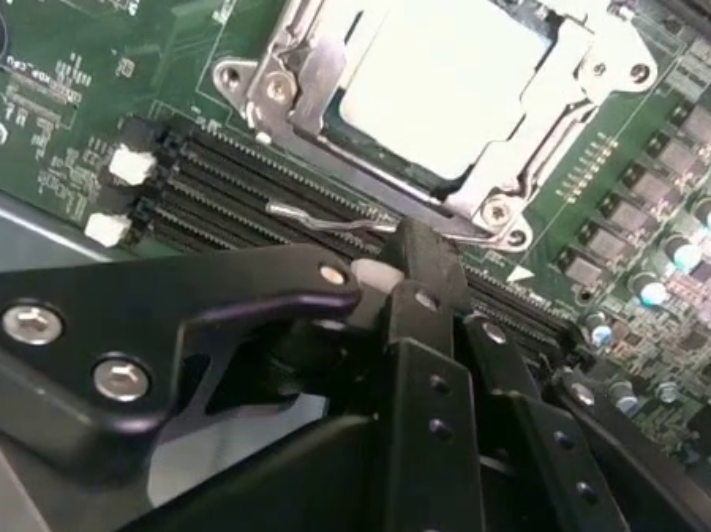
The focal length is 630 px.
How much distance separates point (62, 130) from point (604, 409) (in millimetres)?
160

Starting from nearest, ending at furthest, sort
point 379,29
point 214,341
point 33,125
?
1. point 214,341
2. point 379,29
3. point 33,125

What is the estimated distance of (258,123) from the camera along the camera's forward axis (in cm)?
17.6

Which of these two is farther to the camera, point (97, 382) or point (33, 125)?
point (33, 125)

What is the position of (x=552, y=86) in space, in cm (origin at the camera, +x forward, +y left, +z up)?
(16.5, -5.2, 4.8)

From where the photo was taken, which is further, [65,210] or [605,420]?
[65,210]

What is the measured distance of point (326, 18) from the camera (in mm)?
160

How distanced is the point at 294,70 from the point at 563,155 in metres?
0.078

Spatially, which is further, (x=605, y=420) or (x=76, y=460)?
(x=605, y=420)

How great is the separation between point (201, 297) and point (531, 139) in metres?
0.116

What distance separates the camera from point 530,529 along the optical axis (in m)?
0.080

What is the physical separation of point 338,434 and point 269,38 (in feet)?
0.390

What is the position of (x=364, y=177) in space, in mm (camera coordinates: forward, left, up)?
(183, -3, 26)

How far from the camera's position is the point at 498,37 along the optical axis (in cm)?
15.9

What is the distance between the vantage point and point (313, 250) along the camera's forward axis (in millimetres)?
116

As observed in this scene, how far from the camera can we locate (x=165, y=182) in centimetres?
17.8

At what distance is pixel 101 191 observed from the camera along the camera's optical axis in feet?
0.562

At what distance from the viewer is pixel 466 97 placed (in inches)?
6.54

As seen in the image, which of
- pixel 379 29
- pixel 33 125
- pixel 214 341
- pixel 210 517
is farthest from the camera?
pixel 33 125

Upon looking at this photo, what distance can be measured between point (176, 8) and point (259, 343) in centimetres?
10.4

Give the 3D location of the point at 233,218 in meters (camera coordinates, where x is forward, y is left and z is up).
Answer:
(0.189, 0.037, 0.014)

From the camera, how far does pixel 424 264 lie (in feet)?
0.457

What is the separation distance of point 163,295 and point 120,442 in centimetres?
2.5
